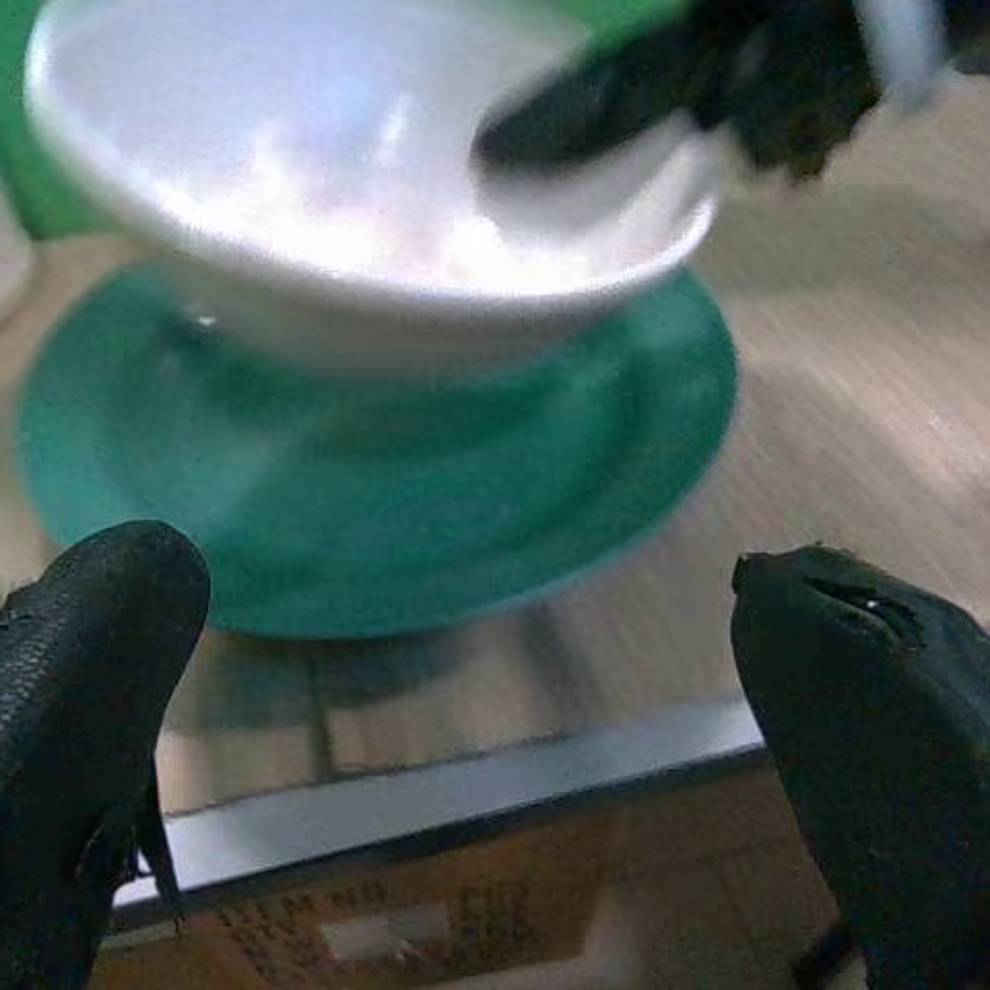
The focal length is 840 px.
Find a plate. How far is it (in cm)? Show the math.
Pixel: (353, 510)
Opposite edges: (19, 451), (712, 456)
Size in pixels = √((712 - 19)² + (456 - 451)²) = 693 px
Physical size ≈ 19.3 cm
Depth = focal length · physical size / size in pixels = 840 · 19.3 / 693 = 23.4 cm
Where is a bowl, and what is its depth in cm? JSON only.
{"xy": [279, 143], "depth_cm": 25.5}
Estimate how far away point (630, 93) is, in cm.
19.6
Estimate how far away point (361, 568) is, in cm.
22.3
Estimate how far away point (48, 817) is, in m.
0.063
